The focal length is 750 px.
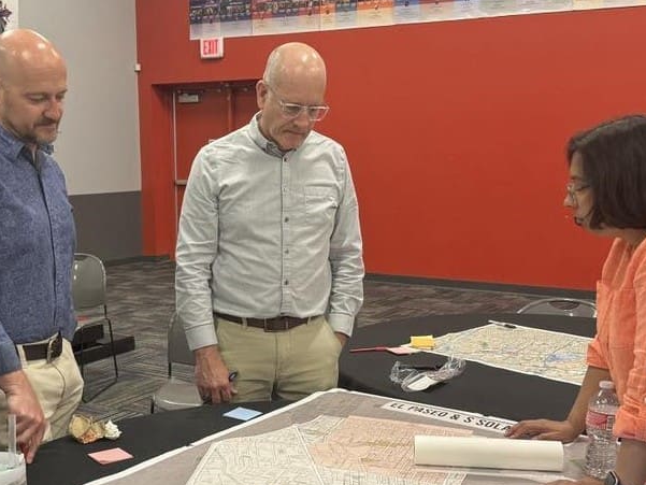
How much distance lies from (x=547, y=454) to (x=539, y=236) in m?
4.85

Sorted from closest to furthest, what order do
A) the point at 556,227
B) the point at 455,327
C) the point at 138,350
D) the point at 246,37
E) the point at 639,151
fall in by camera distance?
the point at 639,151 < the point at 455,327 < the point at 138,350 < the point at 556,227 < the point at 246,37

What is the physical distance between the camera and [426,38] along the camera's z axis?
6407mm

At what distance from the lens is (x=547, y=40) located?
19.2 feet

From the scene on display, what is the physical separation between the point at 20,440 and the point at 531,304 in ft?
7.84

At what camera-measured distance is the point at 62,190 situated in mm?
2174

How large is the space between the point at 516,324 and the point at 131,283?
5.04 meters

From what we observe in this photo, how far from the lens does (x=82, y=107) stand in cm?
764

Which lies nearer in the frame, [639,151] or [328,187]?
[639,151]

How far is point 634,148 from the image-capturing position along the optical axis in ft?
4.32

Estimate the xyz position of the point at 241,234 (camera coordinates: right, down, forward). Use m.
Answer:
(-0.24, -0.02, 2.28)

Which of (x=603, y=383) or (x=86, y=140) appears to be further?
(x=86, y=140)

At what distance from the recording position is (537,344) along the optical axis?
2446 mm

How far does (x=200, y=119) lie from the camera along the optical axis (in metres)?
8.04

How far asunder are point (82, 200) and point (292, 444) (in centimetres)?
660

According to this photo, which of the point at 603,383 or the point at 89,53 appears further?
the point at 89,53

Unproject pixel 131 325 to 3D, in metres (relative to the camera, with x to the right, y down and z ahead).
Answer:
(-1.36, 0.59, 5.54)

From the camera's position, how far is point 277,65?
2.14 meters

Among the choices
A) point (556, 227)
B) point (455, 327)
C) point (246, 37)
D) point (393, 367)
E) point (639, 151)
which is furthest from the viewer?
point (246, 37)

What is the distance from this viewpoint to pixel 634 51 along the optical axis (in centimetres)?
553

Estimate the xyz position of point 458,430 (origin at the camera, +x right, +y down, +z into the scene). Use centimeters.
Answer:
(29, 41, 162)

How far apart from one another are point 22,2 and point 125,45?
1.21m

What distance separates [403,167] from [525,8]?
1.69 metres
